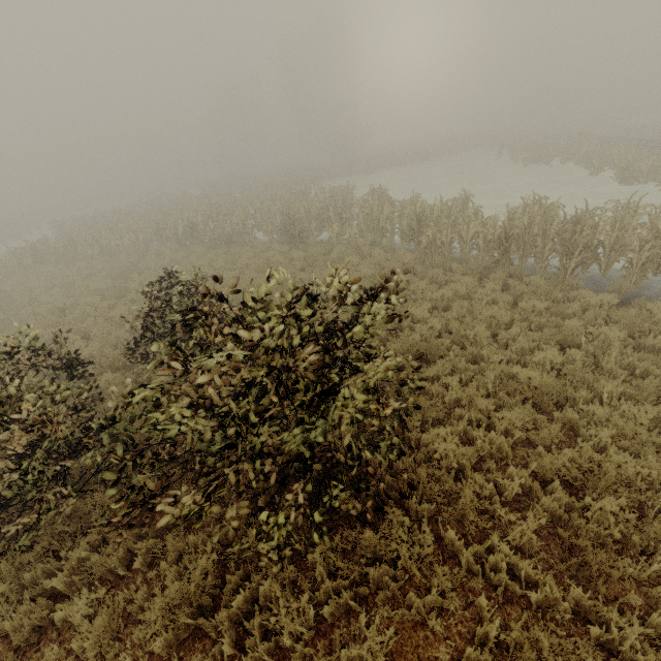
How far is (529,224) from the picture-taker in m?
10.6

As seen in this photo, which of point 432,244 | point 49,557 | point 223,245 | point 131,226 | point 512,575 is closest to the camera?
point 512,575

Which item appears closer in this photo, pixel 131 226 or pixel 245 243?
pixel 245 243

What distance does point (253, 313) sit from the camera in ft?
13.3

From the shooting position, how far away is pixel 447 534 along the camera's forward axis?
14.2 feet

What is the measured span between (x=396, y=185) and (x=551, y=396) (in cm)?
2926

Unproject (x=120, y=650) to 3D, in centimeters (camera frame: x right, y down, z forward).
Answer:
(-254, 386, 399)

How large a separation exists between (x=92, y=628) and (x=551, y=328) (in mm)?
9705

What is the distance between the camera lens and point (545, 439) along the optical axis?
5.34m

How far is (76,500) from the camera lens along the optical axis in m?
5.08

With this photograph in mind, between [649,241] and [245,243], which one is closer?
[649,241]

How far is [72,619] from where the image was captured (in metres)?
4.14

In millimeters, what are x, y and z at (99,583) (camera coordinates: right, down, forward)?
(-3288, 3596, 4707)

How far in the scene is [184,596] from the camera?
401 cm

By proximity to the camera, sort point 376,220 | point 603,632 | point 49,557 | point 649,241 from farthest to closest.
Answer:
point 376,220 > point 649,241 > point 49,557 > point 603,632

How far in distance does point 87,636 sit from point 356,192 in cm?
3210

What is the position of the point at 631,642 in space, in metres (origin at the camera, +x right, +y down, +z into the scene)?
(2.90, 3.01, 3.18)

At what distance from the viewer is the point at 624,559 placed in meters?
4.00

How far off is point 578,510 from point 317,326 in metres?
4.32

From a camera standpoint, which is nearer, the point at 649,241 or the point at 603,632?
the point at 603,632

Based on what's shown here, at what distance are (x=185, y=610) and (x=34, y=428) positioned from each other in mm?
3105
